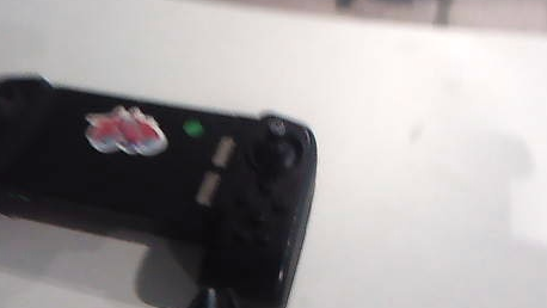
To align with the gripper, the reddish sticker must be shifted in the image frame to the right.
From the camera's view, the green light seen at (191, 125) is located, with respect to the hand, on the left.
